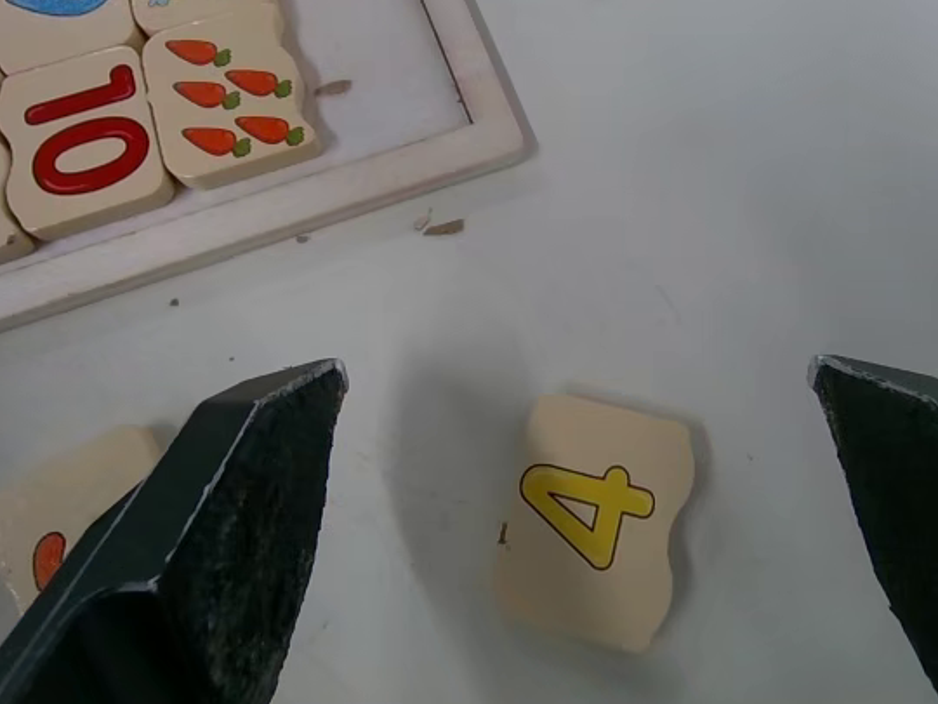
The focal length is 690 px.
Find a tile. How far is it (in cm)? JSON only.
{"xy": [75, 115], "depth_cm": 13.0}
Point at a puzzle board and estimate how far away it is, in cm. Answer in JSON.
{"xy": [428, 119], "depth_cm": 13.6}
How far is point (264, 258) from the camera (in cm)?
12.6
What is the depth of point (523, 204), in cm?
13.1
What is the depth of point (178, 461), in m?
0.066
